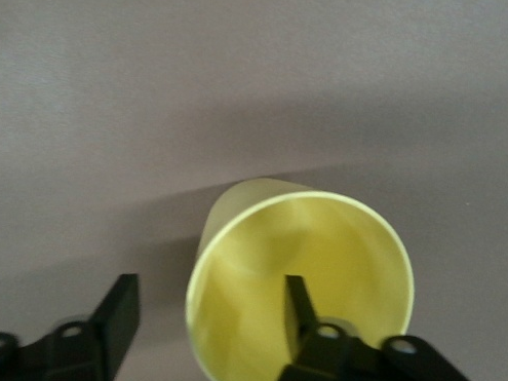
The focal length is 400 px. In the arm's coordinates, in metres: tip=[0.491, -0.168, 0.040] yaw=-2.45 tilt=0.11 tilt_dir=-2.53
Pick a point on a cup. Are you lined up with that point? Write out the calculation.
Cup: at (313, 258)
Spot straight below the gripper: (210, 309)
Error right in the image: about 0.053 m
Error up in the image: about 0.008 m
Image right, in the arm's axes = (cos(yaw), sin(yaw)) = (cos(-2.45), sin(-2.45)) = (-0.770, -0.638)
Image up, in the arm's axes = (-sin(yaw), cos(yaw)) = (0.638, -0.770)
Move = error right * image right + error up * image up = 0.053 * (-0.770, -0.638) + 0.008 * (0.638, -0.770) = (-0.036, -0.040) m
Goal = tip + move = (0.491, -0.168) + (-0.036, -0.040) = (0.455, -0.208) m
Distance to move = sqrt((-0.036)^2 + (-0.040)^2) = 0.054 m
Lined up (within 0.02 m)? 0.054 >= 0.02, so no
